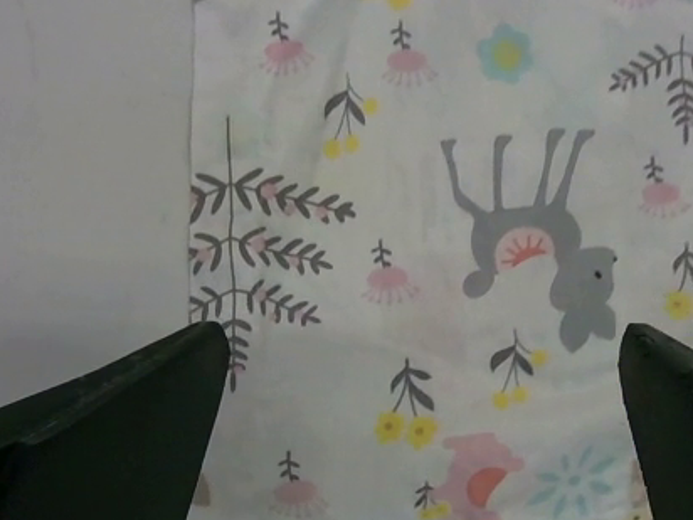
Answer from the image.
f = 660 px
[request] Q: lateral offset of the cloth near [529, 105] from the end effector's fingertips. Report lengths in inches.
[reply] 1.8 right
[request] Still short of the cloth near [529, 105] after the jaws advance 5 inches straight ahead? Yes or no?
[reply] Yes
